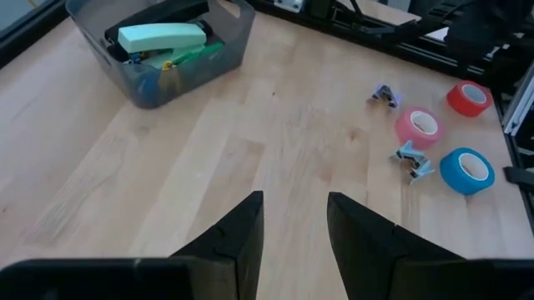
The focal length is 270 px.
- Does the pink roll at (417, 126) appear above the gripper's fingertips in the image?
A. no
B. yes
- B.
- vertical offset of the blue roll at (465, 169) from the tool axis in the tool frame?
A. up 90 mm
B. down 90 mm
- B.
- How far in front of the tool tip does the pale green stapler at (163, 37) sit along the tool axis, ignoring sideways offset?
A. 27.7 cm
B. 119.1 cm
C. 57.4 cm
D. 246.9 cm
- A.
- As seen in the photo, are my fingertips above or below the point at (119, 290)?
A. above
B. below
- A.
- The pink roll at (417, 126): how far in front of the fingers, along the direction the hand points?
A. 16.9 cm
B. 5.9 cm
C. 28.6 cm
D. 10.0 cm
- C.
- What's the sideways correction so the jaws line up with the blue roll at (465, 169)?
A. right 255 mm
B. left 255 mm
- A.
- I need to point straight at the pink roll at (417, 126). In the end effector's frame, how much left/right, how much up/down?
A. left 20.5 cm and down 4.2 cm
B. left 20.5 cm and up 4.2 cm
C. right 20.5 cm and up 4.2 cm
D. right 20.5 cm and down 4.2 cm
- D.
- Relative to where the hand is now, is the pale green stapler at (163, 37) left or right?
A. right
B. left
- B.
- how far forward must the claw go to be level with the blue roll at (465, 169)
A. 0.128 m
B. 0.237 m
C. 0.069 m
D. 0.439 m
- B.
